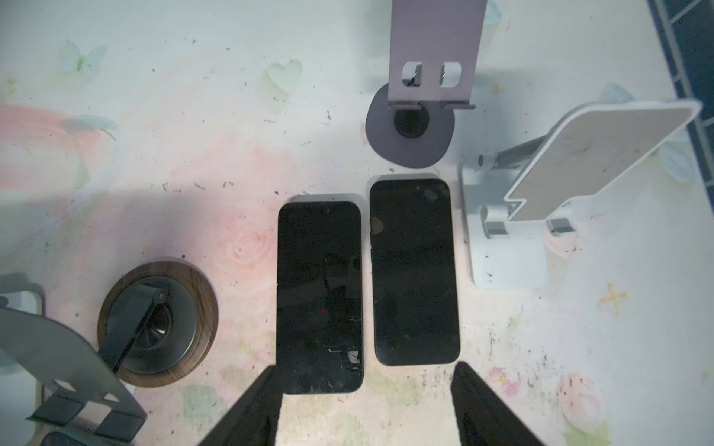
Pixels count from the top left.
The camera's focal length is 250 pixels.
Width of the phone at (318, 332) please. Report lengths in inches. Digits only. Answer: 2.8
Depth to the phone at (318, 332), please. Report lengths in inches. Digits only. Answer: 8.3
